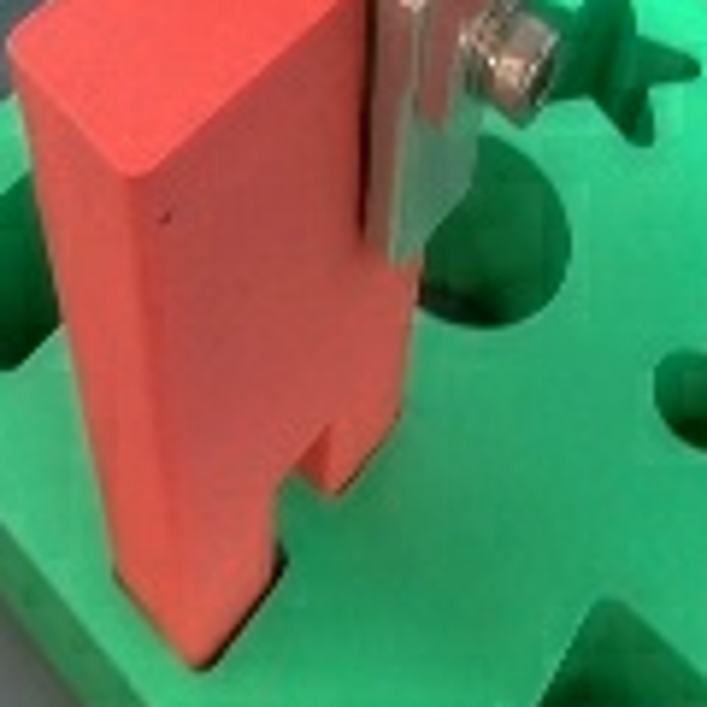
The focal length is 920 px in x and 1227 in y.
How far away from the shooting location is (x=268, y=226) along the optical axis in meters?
0.117

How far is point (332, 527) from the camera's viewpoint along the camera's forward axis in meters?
0.183

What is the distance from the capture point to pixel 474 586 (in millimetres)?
182

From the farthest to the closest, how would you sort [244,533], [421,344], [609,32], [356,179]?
[609,32]
[421,344]
[244,533]
[356,179]

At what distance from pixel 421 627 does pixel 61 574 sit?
0.070m

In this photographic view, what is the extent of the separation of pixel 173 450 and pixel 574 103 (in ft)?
0.552

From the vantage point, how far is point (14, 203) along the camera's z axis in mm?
226

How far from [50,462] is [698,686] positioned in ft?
0.440

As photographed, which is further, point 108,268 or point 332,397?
point 332,397

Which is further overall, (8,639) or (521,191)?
(521,191)

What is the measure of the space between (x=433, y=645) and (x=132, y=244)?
0.097 meters

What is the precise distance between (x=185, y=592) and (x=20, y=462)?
2.27 inches

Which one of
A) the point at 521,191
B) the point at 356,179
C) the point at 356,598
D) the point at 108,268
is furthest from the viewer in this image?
the point at 521,191

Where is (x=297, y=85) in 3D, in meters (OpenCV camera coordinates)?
(-0.007, -0.024, 0.108)

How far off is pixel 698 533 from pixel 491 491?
0.043 metres

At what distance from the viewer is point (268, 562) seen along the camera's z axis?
17.2 cm

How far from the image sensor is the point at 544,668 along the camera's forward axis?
17.7 centimetres

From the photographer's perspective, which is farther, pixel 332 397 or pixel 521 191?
pixel 521 191

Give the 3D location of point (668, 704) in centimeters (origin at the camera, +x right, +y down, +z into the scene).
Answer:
(6.4, 5.3, 19.2)

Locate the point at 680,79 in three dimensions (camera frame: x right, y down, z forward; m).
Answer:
(0.097, -0.061, 0.279)

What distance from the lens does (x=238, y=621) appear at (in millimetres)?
171

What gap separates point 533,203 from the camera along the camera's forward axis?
0.252 m

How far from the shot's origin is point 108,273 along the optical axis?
108 millimetres
